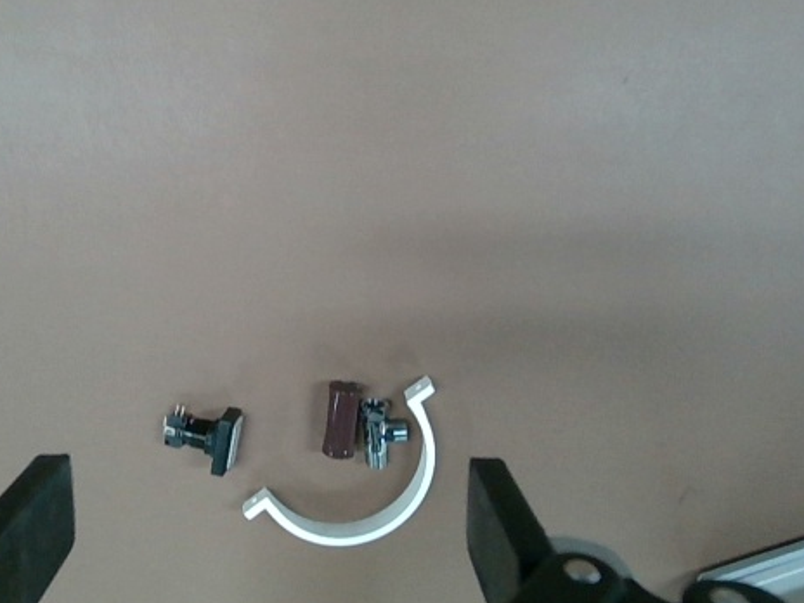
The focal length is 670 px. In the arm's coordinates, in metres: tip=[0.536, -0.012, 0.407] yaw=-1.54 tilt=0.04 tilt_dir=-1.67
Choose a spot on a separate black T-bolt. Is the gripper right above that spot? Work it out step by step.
Separate black T-bolt: pixel (215, 437)
Spot straight below the gripper: (283, 269)
Error right in the image ≈ -0.059 m
Error up in the image ≈ -0.138 m
Image right, in the arm's axes = (cos(yaw), sin(yaw)) = (cos(-1.54), sin(-1.54)) = (0.031, -1.000)
Image up, in the arm's axes = (-sin(yaw), cos(yaw)) = (1.000, 0.031)
Move = error right * image right + error up * image up = -0.059 * (0.031, -1.000) + (-0.138) * (1.000, 0.031) = (-0.140, 0.055) m
Target = tip + move = (0.536, -0.012) + (-0.140, 0.055) = (0.396, 0.043) m
Length of the move = sqrt((-0.140)^2 + 0.055^2) = 0.150 m
Lined up (within 0.02 m)? 0.150 >= 0.02, so no
